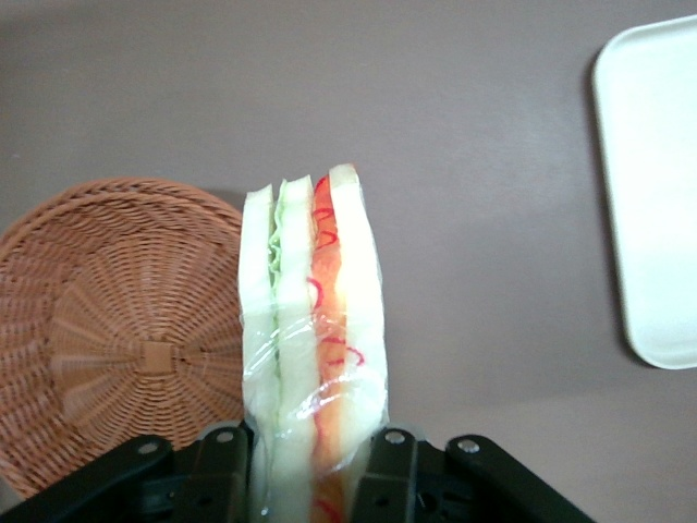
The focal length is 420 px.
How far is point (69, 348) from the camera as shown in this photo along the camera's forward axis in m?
0.365

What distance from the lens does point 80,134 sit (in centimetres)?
36.9

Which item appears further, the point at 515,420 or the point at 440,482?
the point at 515,420

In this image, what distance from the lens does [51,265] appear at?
347mm

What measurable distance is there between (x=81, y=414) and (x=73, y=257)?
13.8 cm

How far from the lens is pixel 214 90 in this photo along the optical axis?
35.7 centimetres

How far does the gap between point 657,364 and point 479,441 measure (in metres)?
0.309

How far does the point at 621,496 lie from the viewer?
0.353 meters

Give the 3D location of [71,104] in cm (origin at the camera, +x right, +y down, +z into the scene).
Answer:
(-24.6, -14.3, 36.8)

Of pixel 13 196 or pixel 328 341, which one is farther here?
pixel 13 196

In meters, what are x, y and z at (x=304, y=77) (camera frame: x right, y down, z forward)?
(-0.039, -0.158, 0.351)

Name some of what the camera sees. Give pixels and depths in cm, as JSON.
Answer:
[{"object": "cream rectangular tray", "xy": [659, 196], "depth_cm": 33.2}]

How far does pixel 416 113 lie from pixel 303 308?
0.853 feet

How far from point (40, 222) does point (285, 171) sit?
189 millimetres

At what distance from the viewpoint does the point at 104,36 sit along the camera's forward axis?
36.2cm

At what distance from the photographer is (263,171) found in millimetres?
358

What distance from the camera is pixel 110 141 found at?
36.7 cm

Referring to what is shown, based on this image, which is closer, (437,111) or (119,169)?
(437,111)
